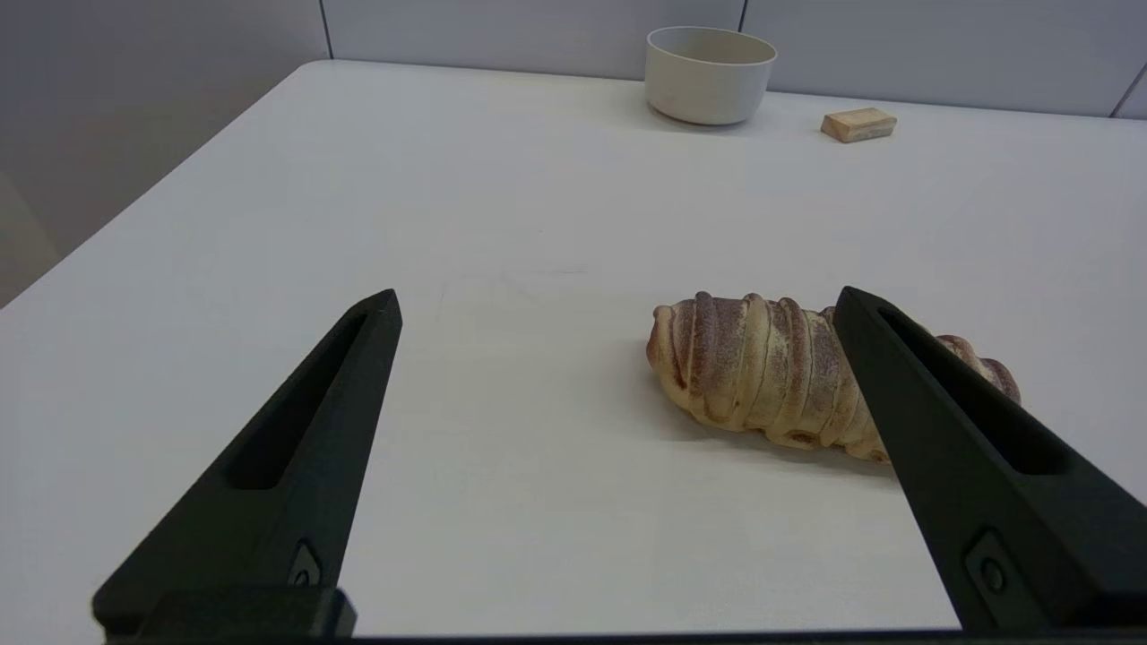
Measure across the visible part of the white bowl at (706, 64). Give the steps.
Actual span ≈ 10.1 cm
Opposite edges: (645, 71), (767, 80)
Apparent span = √((767 − 645)² + (80 − 71)²) = 122 px
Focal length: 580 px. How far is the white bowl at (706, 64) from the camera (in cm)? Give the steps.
Depth = focal length × actual span ÷ apparent span = 580 × 10.1 ÷ 122 = 48.0 cm
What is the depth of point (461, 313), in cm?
29.7
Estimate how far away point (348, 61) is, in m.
0.576
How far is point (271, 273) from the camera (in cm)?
31.3
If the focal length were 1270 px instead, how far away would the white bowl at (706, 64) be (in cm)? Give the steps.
Depth = focal length × actual span ÷ apparent span = 1270 × 10.1 ÷ 122 = 105.1 cm
